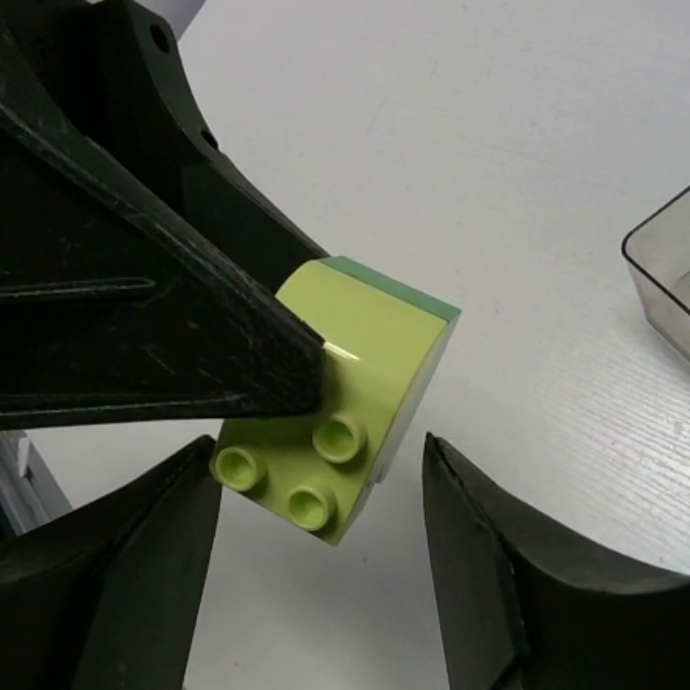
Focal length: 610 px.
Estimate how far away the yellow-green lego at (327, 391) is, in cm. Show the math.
Actual span ≈ 5.4 cm
Edges: (272, 511), (382, 274)
Span in pixels = √((382 − 272)² + (511 − 274)²) = 261 px
Distance = focal length × actual span ÷ span in pixels = 610 × 5.4 ÷ 261 = 12.6 cm
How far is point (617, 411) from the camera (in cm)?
29.6
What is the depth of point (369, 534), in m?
0.343
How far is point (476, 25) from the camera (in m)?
0.446
